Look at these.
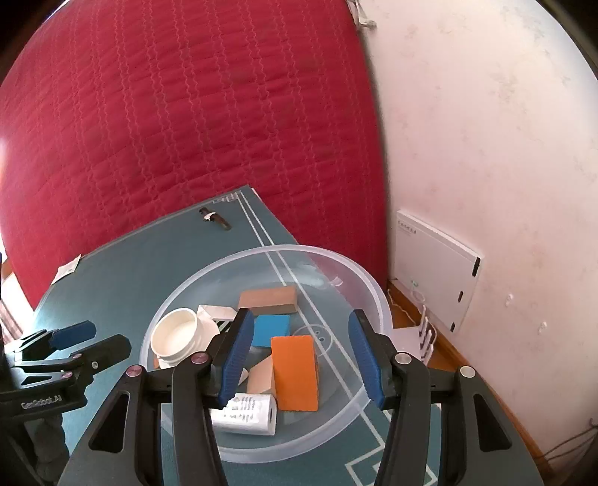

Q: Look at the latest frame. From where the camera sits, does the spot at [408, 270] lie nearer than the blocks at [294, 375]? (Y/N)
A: N
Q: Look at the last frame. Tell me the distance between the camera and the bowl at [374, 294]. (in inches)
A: 7.3 inches
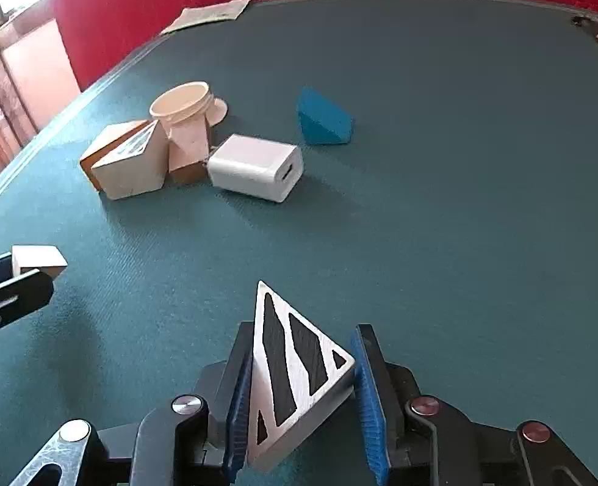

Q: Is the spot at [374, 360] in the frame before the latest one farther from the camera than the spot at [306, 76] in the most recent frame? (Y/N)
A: N
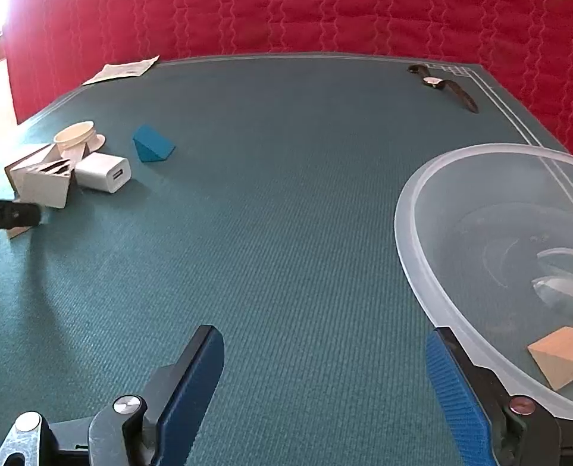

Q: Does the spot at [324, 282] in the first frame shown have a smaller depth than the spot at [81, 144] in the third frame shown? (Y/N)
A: Y
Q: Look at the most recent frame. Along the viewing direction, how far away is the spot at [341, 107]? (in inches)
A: 15.3 inches
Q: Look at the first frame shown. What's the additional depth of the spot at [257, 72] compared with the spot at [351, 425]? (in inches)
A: 15.2 inches
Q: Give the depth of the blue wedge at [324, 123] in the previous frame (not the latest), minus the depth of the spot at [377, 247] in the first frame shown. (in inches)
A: -28.7 inches
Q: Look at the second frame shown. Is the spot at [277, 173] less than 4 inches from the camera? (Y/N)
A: N
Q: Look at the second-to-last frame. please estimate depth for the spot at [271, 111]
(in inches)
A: 10.5 inches
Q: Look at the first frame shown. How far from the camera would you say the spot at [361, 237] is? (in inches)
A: 35.3 inches
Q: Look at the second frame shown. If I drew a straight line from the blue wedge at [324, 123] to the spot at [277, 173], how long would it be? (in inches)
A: 2.2 inches
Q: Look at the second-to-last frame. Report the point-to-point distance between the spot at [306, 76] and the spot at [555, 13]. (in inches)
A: 15.3 inches
